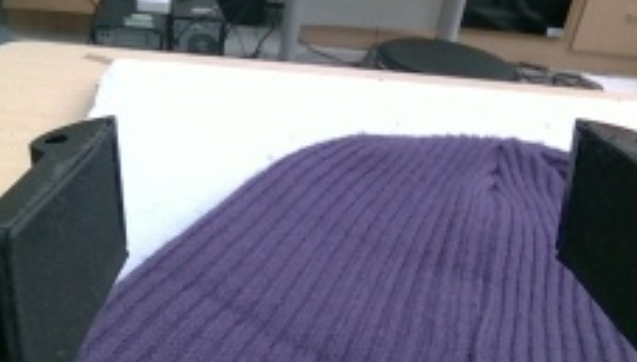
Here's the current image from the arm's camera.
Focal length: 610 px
Locate the beanie and estimate the distance from the camera (feet). If something is missing from the image, reply "None".
(391,282), 0.8 ft

